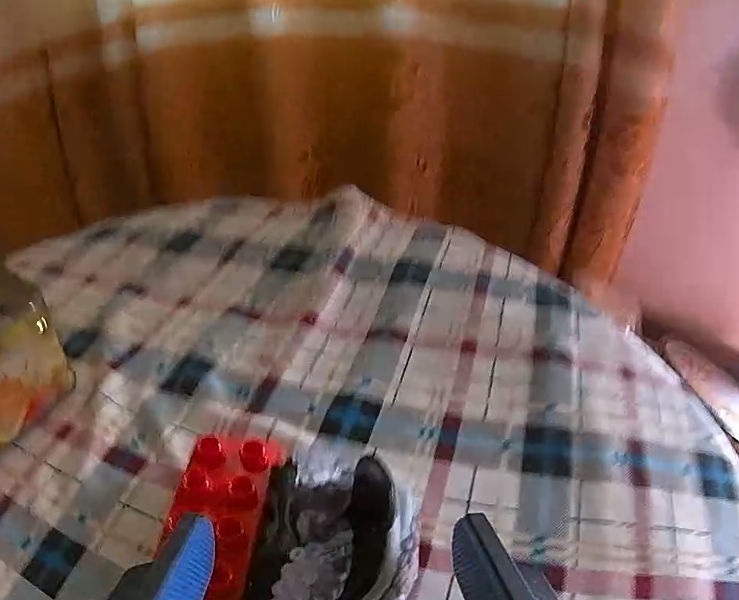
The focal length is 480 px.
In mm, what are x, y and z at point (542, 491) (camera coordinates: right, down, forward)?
(65, 67, 158)

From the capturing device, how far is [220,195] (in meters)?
0.64

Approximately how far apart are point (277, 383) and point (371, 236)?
0.433ft

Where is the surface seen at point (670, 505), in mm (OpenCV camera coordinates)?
(118, 71, 146)

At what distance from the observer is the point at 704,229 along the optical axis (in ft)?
2.00

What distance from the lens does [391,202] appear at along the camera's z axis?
568mm

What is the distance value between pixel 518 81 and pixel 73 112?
1.944ft

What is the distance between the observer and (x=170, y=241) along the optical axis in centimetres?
31.3

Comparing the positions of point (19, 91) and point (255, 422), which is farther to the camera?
point (19, 91)

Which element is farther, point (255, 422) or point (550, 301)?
point (550, 301)

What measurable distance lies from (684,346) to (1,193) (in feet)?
3.48

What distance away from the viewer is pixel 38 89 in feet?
1.75

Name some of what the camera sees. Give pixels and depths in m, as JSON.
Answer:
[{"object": "red brick", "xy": [229, 508], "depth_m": 0.134}, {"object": "plaid cloth", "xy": [481, 406], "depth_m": 0.195}]

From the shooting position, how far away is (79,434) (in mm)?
178

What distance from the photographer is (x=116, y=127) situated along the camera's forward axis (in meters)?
0.57

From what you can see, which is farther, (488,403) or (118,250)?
(118,250)

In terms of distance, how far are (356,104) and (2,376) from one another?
47.6cm

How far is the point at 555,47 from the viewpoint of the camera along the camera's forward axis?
434mm
